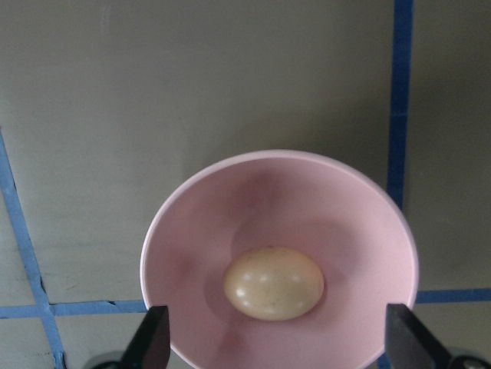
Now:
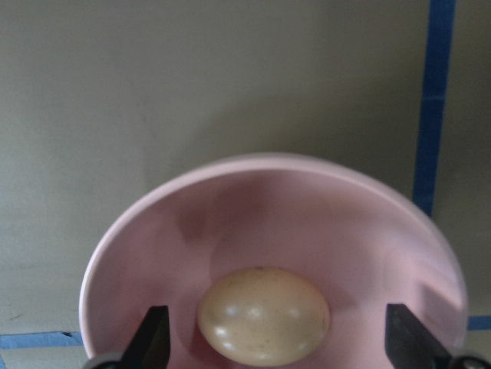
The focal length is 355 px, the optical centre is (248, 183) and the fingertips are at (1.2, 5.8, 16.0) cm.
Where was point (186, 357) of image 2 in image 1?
[211, 315]
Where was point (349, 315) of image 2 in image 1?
[339, 284]
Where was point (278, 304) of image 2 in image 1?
[286, 273]
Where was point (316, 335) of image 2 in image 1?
[313, 296]
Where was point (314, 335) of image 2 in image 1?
[312, 296]
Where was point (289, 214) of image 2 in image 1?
[293, 201]
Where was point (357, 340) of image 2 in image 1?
[346, 303]
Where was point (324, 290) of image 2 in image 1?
[319, 264]
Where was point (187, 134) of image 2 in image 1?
[215, 140]
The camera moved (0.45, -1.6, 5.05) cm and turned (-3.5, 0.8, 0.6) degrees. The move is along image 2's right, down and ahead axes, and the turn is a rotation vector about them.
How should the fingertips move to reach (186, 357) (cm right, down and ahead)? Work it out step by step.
Same point in image 1: (211, 315)
Lens distortion: small
With the camera's turn undone = (211, 315) rotated by (3.5, -0.8, -0.6) degrees = (208, 291)
Parallax in y = 291 - 357 = -66 px
Pixels from centre = 291 - 183 = 108 px
Depth = (focal length * move down - pixels from centre * move ahead) / parallax = (355 * (-1.6) - 108 * 5.05) / (-66) = (-568 - 545.4) / (-66) = -1113.4 / (-66) = 16.9 cm
Right of the camera = (x - centre x) * depth / focal length = (186 - 248) * 16.9 / 355 = -3.0 cm
Down from the camera = (y - centre y) * depth / focal length = (357 - 183) * 16.9 / 355 = 8.3 cm
From the fingertips = (right, down, depth) - fingertips = (-3.0, 8.3, 16.9) - (1.2, 5.8, 16.0) = (-4.2, 2.5, 0.9) cm
Would closing now pinch that exact spot? no
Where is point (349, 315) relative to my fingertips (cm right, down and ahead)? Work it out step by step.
Same point in image 1: (339, 284)
Lens distortion: small
With the camera's turn undone = (339, 284) rotated by (3.5, -0.8, -0.6) degrees = (333, 260)
Parallax in y = 260 - 315 = -55 px
Pixels from centre = 260 - 183 = 77 px
Depth = (focal length * move down - pixels from centre * move ahead) / parallax = (355 * (-1.6) - 77 * 5.05) / (-55) = (-568 - 388.85) / (-55) = -956.85 / (-55) = 17.4 cm
Right of the camera = (x - centre x) * depth / focal length = (349 - 248) * 17.4 / 355 = 5.0 cm
Down from the camera = (y - centre y) * depth / focal length = (315 - 183) * 17.4 / 355 = 6.5 cm
From the fingertips = (right, down, depth) - fingertips = (5.0, 6.5, 17.4) - (1.2, 5.8, 16.0) = (3.8, 0.7, 1.4) cm
Would closing now pinch that exact spot? maybe
